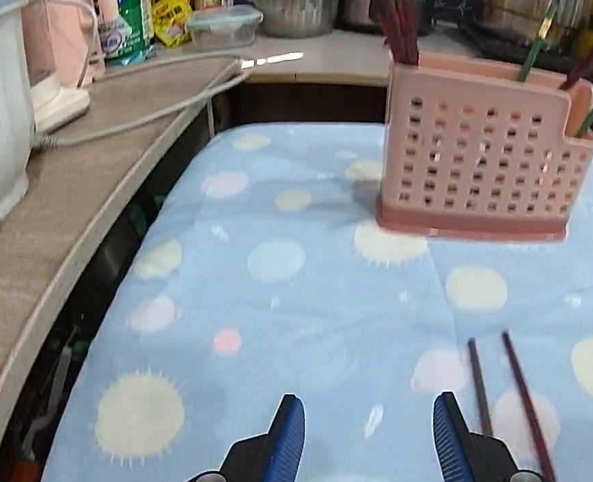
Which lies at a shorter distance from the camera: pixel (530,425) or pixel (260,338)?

Pixel (530,425).

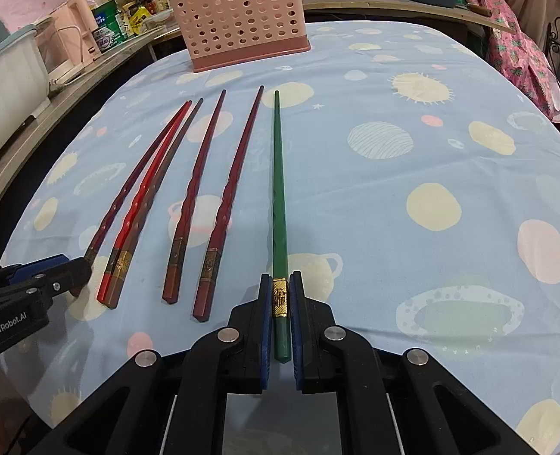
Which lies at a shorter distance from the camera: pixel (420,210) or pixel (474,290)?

Pixel (474,290).

